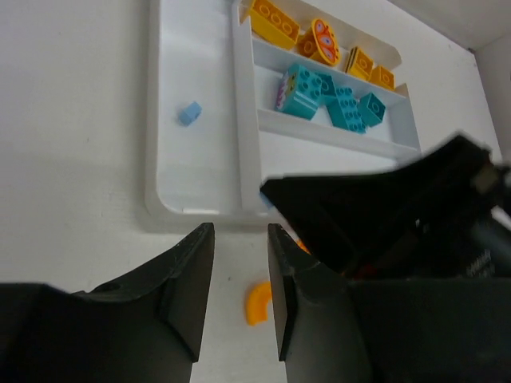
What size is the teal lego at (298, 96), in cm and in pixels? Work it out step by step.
True span ≈ 5.1 cm
Edges: (293, 115), (307, 70)
Span in pixels = √((307 − 293)² + (115 − 70)²) = 47 px
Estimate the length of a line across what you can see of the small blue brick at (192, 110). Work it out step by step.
True span ≈ 2.3 cm
Edges: (181, 122), (199, 104)
Span in pixels = √((199 − 181)² + (122 − 104)²) = 25 px
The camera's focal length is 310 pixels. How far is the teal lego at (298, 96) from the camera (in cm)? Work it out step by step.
Distance from the camera = focal length × true span / span in pixels = 310 × 5.1 / 47 = 33.6 cm
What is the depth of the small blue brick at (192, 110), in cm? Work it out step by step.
Distance from the camera = focal length × true span / span in pixels = 310 × 2.3 / 25 = 28.5 cm
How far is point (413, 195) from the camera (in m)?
0.157
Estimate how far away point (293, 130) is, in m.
0.338
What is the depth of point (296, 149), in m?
0.350
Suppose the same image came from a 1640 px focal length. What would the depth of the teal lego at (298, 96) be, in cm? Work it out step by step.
Distance from the camera = focal length × true span / span in pixels = 1640 × 5.1 / 47 = 178.0 cm
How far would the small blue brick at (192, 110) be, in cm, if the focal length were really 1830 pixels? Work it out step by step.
Distance from the camera = focal length × true span / span in pixels = 1830 × 2.3 / 25 = 168.4 cm
